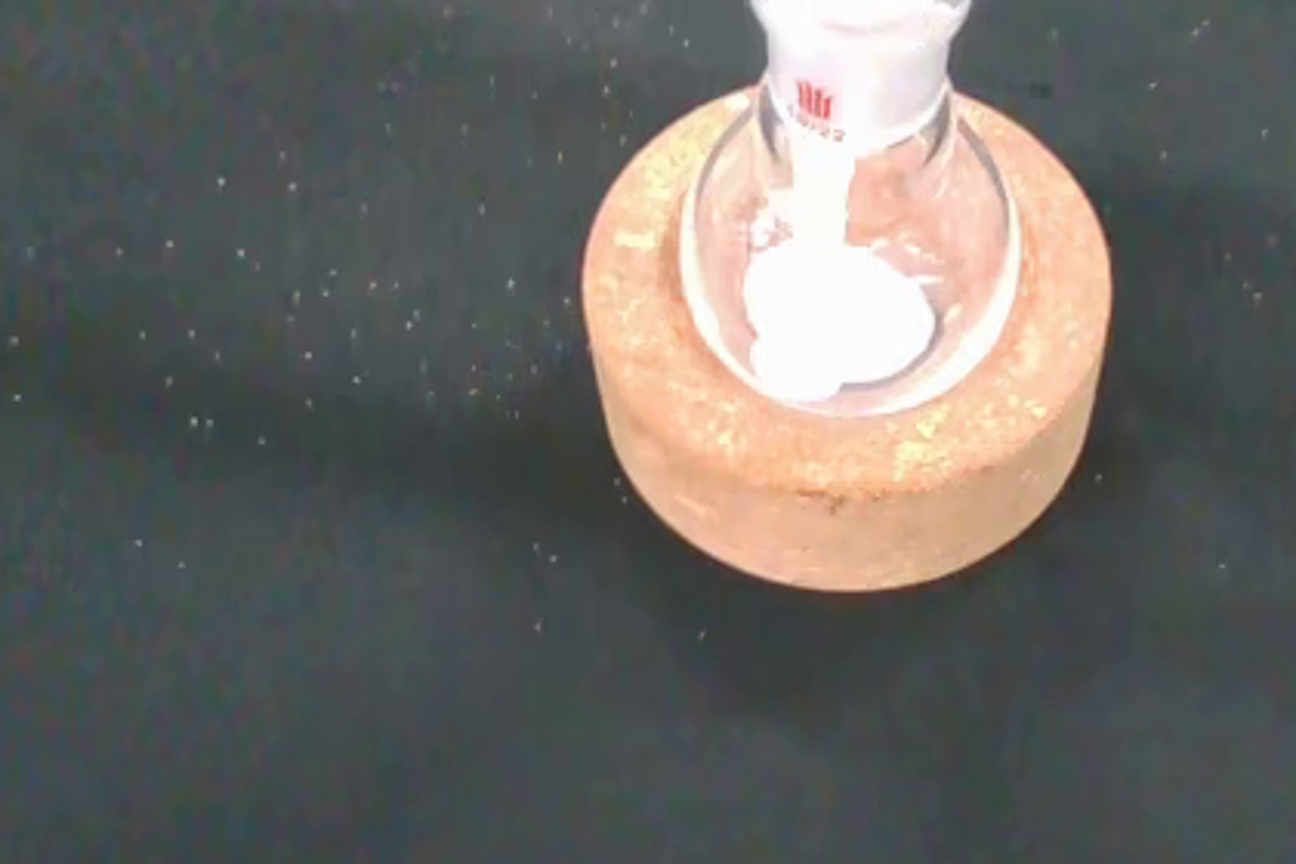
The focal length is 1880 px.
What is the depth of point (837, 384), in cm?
26.5
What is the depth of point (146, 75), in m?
0.332
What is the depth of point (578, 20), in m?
0.343
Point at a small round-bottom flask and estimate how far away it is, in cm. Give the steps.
Pixel: (850, 220)
Edge pixels: (702, 171), (1017, 217)
Size in pixels = √((1017 - 702)² + (217 - 171)²) = 318 px
Real size ≈ 4.6 cm
Depth = focal length × real size / size in pixels = 1880 × 4.6 / 318 = 27.2 cm
